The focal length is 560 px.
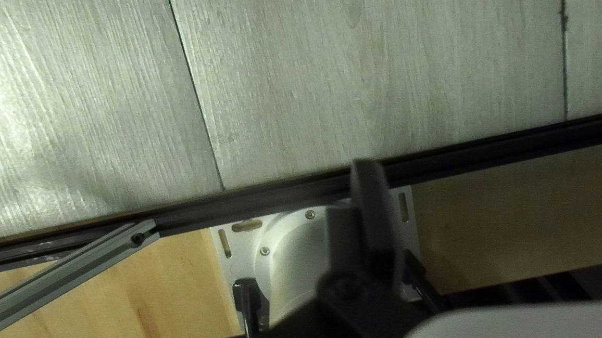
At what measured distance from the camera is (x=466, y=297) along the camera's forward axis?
567 mm

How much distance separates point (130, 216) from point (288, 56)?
204 mm

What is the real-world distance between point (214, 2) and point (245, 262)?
0.777ft

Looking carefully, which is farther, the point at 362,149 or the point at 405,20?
the point at 362,149

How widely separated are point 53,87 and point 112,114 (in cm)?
5.0

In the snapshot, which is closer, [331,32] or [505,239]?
[331,32]

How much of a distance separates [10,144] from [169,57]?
160mm

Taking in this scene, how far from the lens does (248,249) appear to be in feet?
1.719

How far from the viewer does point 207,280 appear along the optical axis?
21.27 inches

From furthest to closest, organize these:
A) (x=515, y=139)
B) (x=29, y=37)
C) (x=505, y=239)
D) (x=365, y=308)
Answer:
(x=505, y=239), (x=515, y=139), (x=29, y=37), (x=365, y=308)

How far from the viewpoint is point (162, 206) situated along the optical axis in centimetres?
50.9

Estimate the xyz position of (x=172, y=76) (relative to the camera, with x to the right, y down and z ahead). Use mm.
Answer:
(-106, -77, 463)

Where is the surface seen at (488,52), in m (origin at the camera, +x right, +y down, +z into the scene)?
(0.156, -0.097, 0.464)

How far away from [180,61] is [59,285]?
199mm

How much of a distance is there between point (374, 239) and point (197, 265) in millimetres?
442

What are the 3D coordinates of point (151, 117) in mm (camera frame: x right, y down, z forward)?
(-127, -43, 476)

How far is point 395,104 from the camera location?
0.479 m

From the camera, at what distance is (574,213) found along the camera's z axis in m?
0.528

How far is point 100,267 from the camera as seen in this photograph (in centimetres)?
45.9

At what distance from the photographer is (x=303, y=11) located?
17.54 inches

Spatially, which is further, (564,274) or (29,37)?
(564,274)

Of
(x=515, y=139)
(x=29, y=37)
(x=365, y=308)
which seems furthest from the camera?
(x=515, y=139)

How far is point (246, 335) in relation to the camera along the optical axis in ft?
1.848
